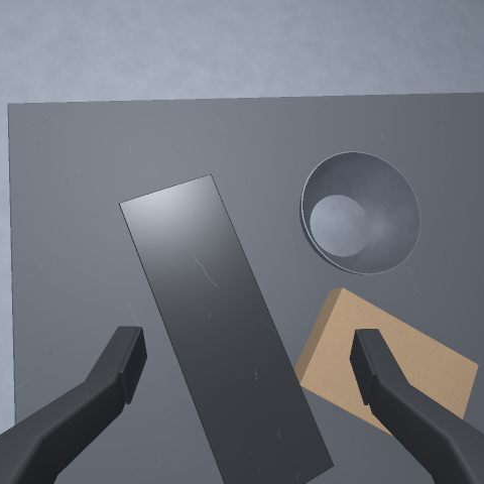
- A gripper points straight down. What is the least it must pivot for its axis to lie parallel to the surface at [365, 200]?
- 38°
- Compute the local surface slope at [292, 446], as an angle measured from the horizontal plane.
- 0°
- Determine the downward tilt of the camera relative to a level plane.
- 75°
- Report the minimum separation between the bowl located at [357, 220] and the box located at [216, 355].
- 0.094 m
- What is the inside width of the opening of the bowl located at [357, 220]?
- 0.145 m
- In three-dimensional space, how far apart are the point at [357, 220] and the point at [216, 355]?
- 0.295 m
